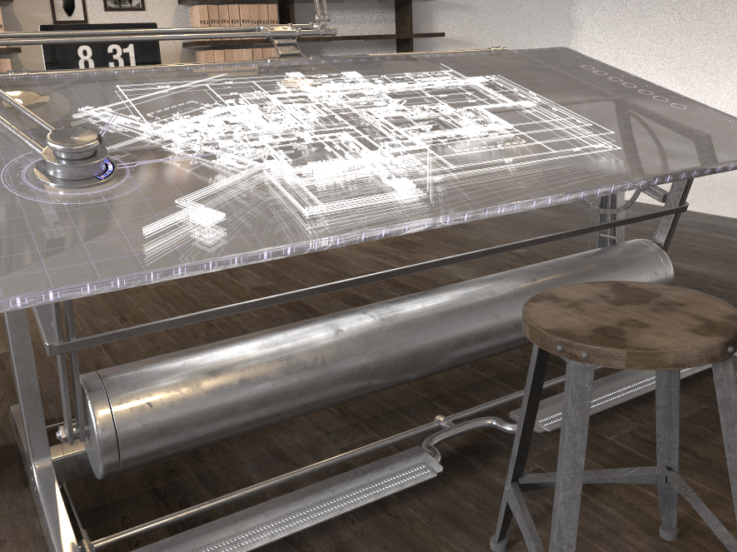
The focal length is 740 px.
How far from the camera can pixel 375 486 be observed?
150cm

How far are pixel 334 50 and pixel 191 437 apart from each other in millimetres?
4414

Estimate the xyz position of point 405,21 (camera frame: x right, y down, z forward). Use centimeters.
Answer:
(28, -192, 546)

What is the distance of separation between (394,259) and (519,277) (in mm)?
1589

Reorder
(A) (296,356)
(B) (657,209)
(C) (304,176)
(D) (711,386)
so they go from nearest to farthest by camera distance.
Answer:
(C) (304,176), (A) (296,356), (D) (711,386), (B) (657,209)

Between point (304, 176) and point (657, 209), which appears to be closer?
point (304, 176)

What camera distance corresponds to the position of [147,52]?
13.9ft

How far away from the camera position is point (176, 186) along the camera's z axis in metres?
1.31

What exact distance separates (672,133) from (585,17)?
4956 mm

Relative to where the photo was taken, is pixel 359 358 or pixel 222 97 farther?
pixel 222 97

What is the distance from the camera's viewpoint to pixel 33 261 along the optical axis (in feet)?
3.49

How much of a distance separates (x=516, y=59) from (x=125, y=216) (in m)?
1.55

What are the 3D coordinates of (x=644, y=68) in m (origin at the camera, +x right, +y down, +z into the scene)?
(2.24, -1.69, 5.95)

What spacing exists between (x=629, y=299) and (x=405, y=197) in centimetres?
44

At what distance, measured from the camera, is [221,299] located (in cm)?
297

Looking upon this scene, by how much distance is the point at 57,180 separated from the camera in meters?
1.27

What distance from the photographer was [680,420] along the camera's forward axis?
1.85 m

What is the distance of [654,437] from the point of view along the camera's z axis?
1.78 m

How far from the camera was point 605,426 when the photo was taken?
184cm

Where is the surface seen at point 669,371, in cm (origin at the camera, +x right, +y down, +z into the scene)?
(52, 16, 129)

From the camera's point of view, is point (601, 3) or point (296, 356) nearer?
point (296, 356)

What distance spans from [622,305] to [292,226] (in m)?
0.54

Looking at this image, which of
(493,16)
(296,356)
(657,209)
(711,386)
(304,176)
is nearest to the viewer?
(304,176)
